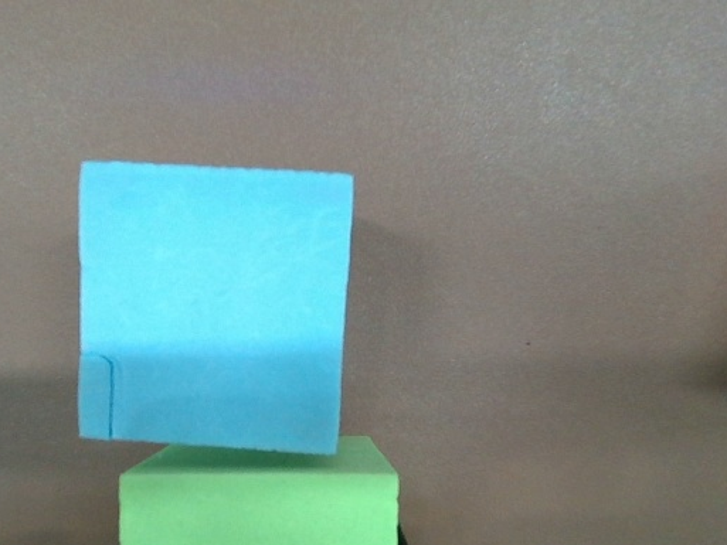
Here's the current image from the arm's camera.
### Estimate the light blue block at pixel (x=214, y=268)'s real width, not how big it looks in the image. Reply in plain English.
Best guess: 5.2 cm.

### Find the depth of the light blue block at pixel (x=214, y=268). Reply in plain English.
Depth: 10.7 cm.

